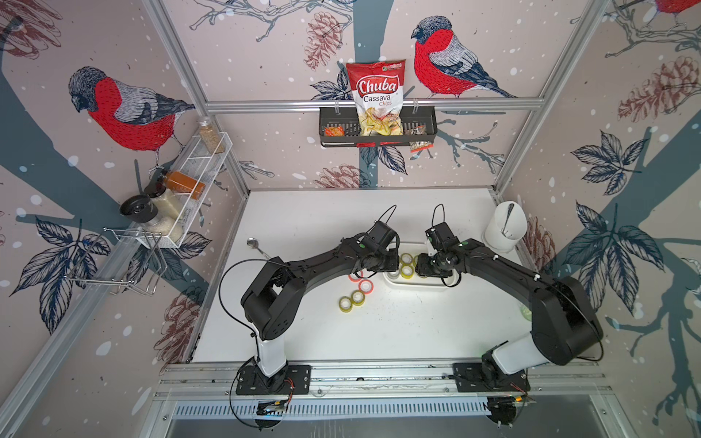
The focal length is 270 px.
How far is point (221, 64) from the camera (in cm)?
86.9
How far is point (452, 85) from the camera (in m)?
0.933
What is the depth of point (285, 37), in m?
0.808
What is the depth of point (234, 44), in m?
0.813
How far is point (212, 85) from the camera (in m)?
0.904
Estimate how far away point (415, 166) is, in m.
1.211
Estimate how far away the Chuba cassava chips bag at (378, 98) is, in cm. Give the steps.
Physical size ≈ 15.9 cm
Endpoints: (353, 98), (403, 98)
Size in pixels = 403 - 353 = 50 px
Distance from the camera = focal length × physical size / size in pixels = 270 × 15.9 / 50 = 85.9 cm
